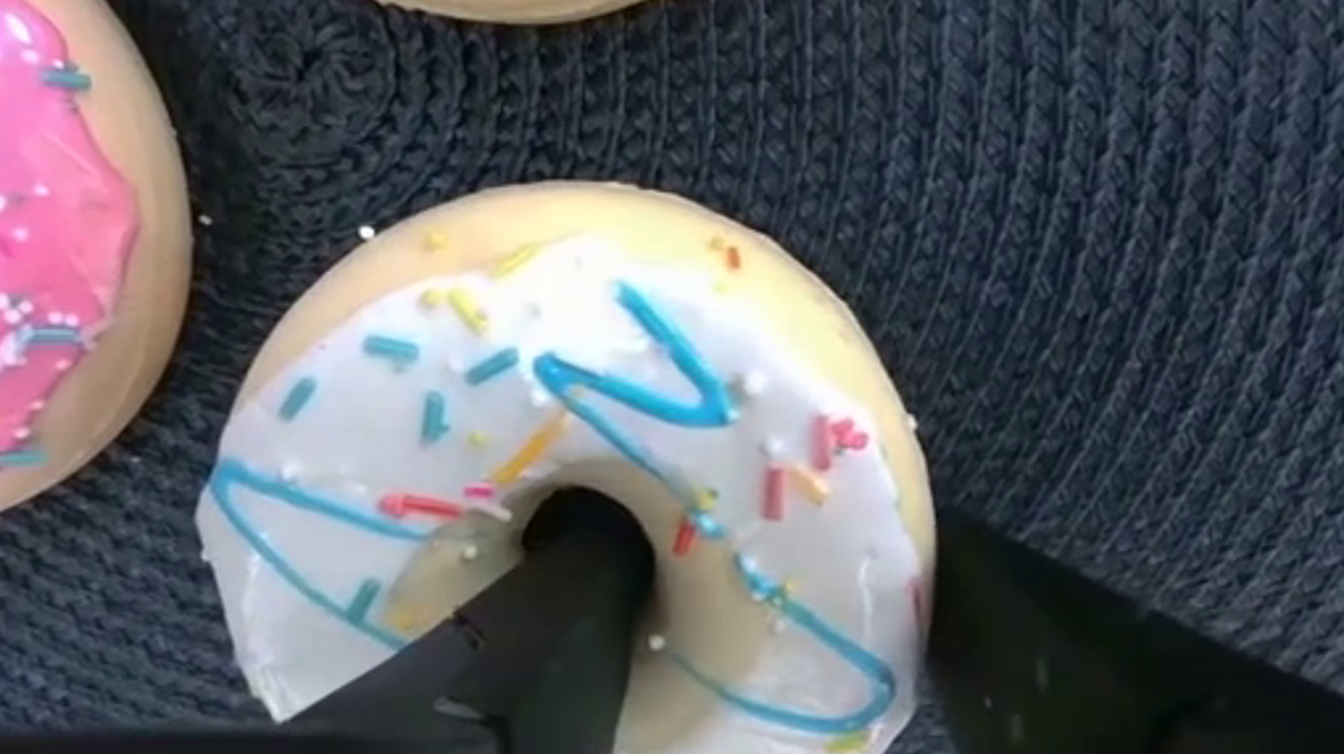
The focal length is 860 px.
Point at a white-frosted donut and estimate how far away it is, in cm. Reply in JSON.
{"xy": [567, 333], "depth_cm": 7.4}
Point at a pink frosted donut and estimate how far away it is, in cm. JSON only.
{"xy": [30, 220], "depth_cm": 8.3}
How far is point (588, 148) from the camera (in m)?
0.103
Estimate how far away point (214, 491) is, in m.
0.083
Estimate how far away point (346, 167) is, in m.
0.105
